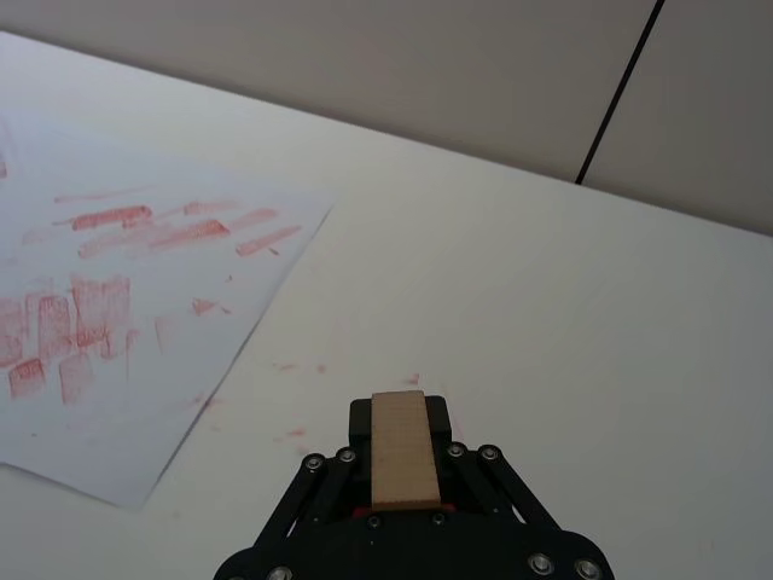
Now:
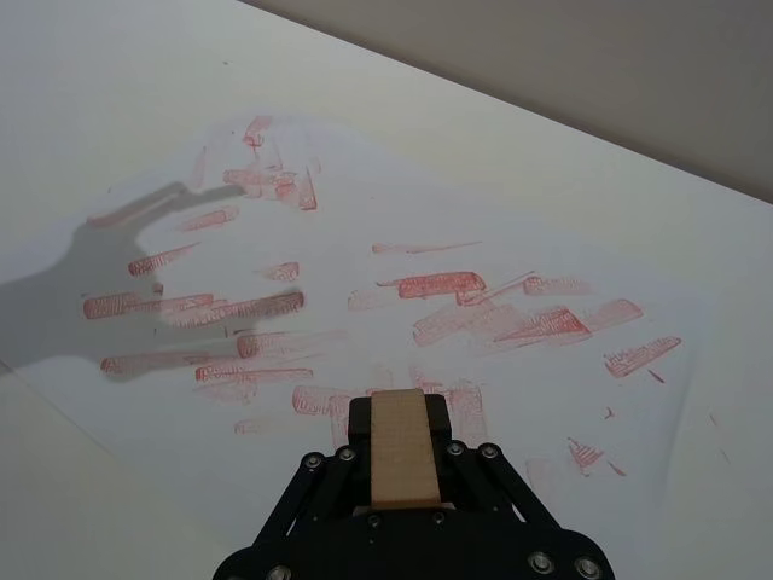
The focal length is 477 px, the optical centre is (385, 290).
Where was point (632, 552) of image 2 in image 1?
[226, 355]
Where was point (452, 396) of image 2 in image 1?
[104, 288]
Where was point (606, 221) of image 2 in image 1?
[263, 160]
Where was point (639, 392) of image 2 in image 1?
[259, 263]
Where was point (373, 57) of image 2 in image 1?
[81, 60]
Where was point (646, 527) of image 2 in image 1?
[241, 339]
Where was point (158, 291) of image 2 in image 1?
out of view
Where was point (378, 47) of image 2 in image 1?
[90, 53]
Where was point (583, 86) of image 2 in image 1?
[254, 67]
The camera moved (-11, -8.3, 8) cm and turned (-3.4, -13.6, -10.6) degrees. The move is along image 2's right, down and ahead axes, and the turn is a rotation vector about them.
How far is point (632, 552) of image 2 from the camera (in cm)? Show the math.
In image 1: (226, 355)
Lens distortion: small
With the camera's turn undone = (226, 355) rotated by (3.4, 13.6, 10.6) degrees = (338, 305)
Shift in x = 338 - 632 = -294 px
Pixels from centre = 338 - 385 = -47 px
Depth = (focal length × move right - pixels from centre × move ahead) / shift = (477 × (-11) - (-47) × 8) / (-294) = (-5247 - (-376)) / (-294) = -4871 / (-294) = 16.6 cm
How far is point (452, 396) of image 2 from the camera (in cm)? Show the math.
In image 1: (104, 288)
Lens distortion: small
With the camera's turn undone = (104, 288) rotated by (3.4, 13.6, 10.6) degrees = (246, 224)
Shift in x = 246 - 452 = -206 px
Pixels from centre = 246 - 385 = -139 px
Depth = (focal length × move right - pixels from centre × move ahead) / shift = (477 × (-11) - (-139) × 8) / (-206) = (-5247 - (-1112)) / (-206) = -4135 / (-206) = 20.1 cm
